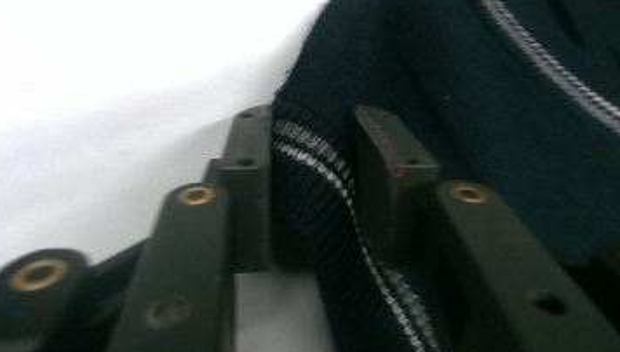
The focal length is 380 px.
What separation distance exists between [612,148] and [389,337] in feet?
0.460

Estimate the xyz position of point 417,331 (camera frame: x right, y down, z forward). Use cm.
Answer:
(2.7, 3.9, 9.8)

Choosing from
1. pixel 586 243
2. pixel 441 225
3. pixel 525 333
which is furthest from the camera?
pixel 586 243

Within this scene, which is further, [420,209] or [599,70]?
[599,70]

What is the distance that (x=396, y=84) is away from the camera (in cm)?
15.3

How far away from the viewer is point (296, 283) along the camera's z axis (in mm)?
118

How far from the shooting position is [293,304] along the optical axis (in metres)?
0.120

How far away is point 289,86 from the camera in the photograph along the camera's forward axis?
121 millimetres

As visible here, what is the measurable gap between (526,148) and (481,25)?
0.063 metres

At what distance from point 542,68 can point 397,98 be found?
0.261 ft

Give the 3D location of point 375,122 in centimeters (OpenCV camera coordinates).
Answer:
(1.8, -1.5, 10.6)

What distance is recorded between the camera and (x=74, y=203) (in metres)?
0.113

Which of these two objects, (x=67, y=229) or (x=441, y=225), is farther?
(x=67, y=229)

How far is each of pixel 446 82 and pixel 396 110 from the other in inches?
1.20

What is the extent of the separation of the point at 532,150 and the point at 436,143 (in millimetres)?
45

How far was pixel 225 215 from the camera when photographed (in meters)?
0.071

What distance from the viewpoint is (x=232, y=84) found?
0.451 feet

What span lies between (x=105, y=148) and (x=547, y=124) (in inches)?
7.02

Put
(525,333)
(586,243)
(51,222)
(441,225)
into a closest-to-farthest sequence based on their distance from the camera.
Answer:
(525,333), (441,225), (51,222), (586,243)

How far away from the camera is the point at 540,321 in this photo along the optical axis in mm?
52

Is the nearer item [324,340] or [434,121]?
[324,340]

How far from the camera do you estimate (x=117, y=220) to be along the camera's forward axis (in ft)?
0.377

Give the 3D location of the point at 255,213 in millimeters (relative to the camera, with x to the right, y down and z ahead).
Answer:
(-12, 8, 82)
